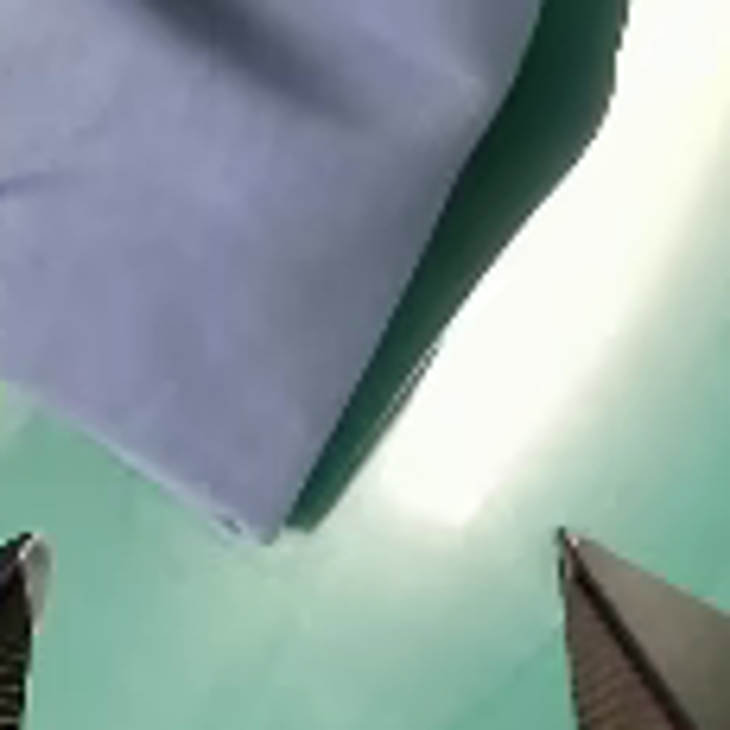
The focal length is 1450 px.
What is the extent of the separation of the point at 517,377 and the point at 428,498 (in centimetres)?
2.9

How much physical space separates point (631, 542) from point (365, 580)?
0.171 feet

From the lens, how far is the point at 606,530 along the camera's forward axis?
25.3 cm

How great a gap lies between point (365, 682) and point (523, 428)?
0.061 meters

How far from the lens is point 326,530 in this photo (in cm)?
27.7

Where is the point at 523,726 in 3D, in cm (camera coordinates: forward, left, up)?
(26.4, -2.8, -6.5)

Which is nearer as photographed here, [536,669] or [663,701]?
[663,701]

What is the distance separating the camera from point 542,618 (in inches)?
10.23

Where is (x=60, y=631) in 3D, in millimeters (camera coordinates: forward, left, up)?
(314, 67, -59)

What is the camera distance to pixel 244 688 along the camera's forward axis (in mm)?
293

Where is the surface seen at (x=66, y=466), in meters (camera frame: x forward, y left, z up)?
(0.306, 0.064, -0.022)

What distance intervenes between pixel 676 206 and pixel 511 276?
0.030 m

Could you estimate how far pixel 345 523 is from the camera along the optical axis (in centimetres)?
27.5

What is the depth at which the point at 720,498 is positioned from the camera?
0.797 ft

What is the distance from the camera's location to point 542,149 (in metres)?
0.245

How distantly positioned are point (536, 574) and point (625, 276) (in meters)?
0.055

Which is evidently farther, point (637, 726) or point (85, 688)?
point (85, 688)

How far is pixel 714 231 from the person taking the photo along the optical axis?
23.5cm

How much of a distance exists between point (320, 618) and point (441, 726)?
30mm

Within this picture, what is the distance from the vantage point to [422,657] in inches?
10.72
